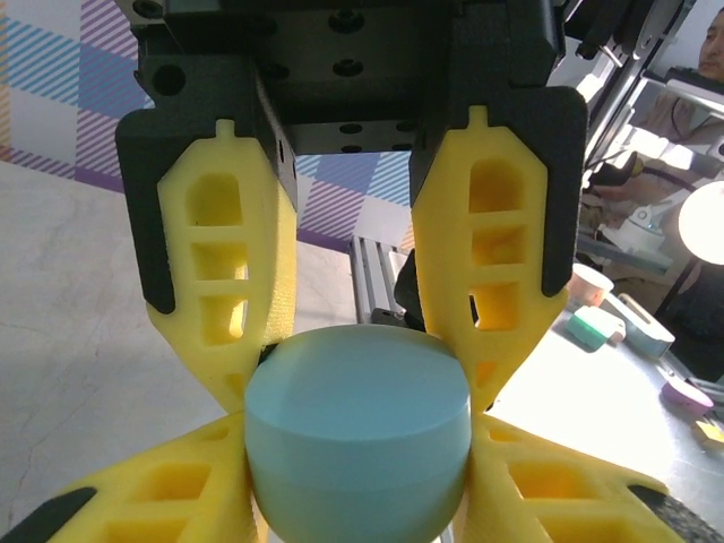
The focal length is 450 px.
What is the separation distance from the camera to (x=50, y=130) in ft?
2.106

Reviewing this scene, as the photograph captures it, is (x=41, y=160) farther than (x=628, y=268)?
No

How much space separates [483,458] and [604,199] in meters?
1.363

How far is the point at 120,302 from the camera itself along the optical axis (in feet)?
1.424

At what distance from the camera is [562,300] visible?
0.087m

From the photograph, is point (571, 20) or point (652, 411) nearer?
point (571, 20)

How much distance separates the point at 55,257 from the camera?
1.501ft

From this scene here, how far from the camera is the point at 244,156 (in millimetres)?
81

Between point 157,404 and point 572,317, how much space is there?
0.620 metres

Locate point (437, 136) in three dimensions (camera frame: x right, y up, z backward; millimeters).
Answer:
(16, 27, -87)

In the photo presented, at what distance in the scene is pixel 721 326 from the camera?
1.066 m

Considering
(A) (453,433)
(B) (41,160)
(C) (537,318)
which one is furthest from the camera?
(B) (41,160)

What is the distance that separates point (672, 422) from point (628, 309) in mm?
255

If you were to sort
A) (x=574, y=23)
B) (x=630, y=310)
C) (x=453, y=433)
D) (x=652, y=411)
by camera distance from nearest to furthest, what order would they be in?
(x=453, y=433)
(x=574, y=23)
(x=652, y=411)
(x=630, y=310)

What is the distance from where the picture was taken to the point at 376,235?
761mm

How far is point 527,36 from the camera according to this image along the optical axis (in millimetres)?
77

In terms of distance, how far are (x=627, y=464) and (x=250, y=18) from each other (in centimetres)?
57.8

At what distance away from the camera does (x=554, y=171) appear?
0.081 meters

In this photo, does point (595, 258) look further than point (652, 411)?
Yes

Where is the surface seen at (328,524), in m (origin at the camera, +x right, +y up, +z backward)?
(-0.004, -0.035, -0.062)

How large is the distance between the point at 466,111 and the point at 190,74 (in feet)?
0.165

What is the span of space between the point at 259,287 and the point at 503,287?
0.160 ft

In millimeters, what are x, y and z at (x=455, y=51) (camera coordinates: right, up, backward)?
(18, 39, -78)
